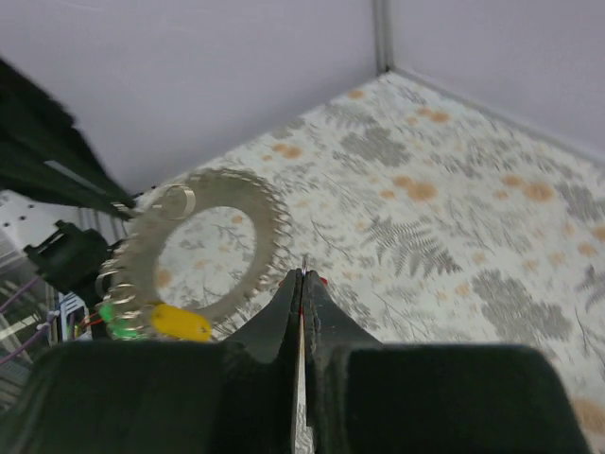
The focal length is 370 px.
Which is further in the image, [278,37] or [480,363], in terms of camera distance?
[278,37]

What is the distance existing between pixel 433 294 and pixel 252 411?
47.5 cm

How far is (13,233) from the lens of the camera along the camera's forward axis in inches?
18.11

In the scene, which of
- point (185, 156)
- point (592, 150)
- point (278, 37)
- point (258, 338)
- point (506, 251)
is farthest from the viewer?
point (185, 156)

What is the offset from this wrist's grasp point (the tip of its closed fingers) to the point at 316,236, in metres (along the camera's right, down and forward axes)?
(0.017, -0.010, 0.438)

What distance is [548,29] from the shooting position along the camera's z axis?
0.56 m

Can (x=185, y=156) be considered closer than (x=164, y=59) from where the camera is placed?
No

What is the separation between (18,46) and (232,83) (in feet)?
1.20

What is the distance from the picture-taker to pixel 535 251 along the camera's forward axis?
1.610 feet

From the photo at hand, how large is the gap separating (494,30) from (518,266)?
0.43m

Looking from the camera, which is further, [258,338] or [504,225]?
[504,225]

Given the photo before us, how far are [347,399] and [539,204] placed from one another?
0.61 m

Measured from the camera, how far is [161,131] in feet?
2.56

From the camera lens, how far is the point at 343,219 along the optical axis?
600mm

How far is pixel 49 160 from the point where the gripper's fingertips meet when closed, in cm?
14.9

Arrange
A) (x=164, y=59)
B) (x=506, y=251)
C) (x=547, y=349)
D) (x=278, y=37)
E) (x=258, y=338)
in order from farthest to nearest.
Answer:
1. (x=278, y=37)
2. (x=164, y=59)
3. (x=506, y=251)
4. (x=547, y=349)
5. (x=258, y=338)

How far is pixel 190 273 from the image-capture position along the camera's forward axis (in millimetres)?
590

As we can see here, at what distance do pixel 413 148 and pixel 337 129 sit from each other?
0.17 m

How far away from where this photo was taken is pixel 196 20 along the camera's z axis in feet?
2.26

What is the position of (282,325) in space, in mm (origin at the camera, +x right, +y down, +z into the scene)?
(-6, 23, 89)

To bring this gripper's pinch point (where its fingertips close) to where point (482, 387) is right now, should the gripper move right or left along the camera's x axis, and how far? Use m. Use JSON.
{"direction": "right", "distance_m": 0.016}

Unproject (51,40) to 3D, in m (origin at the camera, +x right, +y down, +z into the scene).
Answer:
(-0.421, -0.316, 0.606)

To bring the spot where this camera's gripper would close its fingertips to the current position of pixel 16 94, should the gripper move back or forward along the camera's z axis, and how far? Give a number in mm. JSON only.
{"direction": "forward", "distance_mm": 51}

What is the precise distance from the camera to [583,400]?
0.37 m

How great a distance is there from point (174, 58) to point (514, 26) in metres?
0.61

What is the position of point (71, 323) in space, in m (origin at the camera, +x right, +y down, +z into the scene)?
(-0.367, 0.145, 0.572)

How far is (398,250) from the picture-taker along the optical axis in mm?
538
